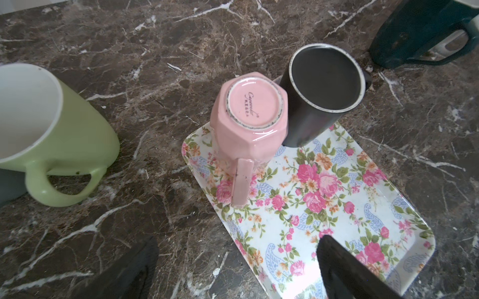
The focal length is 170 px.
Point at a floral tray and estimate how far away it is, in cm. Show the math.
Position in the image: (321, 190)
Opposite edges: (239, 249), (375, 164)
Span in the image = sqrt((375 - 239)^2 + (249 - 164)^2) = 160 px
Real span: about 21.7 cm
Depth = focal length * real span / span in the image = 170 * 21.7 / 160 = 23.1 cm
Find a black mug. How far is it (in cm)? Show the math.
Position in the image: (325, 82)
Opposite edges: (289, 62), (335, 121)
Span in the image = sqrt((335 - 289)^2 + (121 - 62)^2) = 75 px
Real span: about 7.2 cm
Depth = focal length * real span / span in the image = 170 * 7.2 / 75 = 16.3 cm
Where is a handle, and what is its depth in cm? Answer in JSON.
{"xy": [42, 191], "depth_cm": 12.9}
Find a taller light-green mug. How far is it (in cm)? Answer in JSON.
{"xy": [59, 138], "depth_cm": 13.7}
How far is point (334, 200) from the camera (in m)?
0.230
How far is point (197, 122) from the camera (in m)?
0.251
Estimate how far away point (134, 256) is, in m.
0.076
